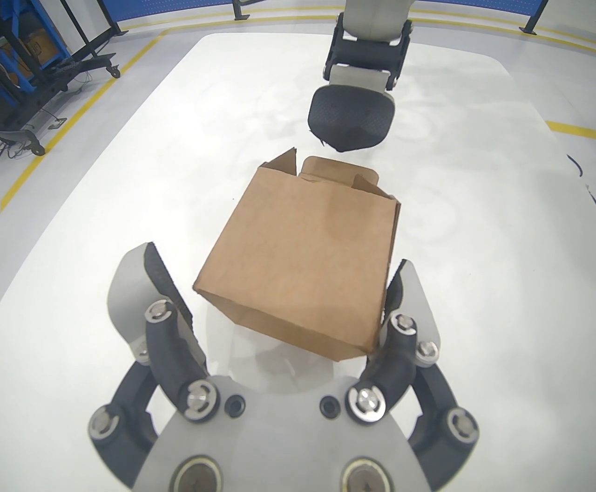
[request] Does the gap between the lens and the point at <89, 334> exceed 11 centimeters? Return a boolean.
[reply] true
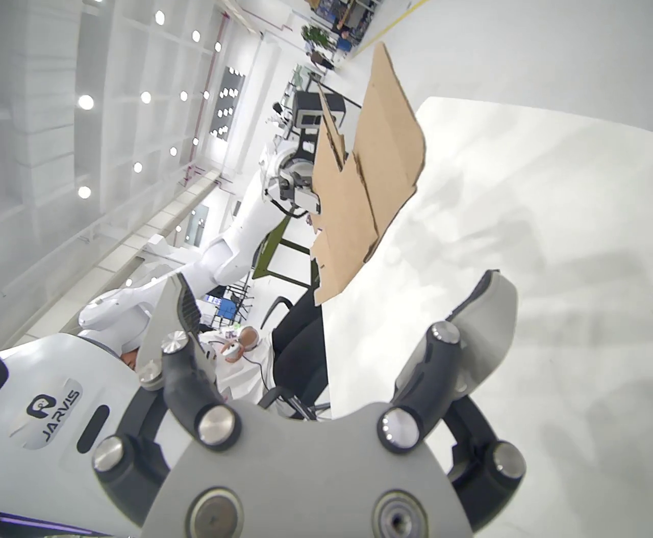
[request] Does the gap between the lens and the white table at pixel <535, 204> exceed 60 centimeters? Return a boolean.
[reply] false
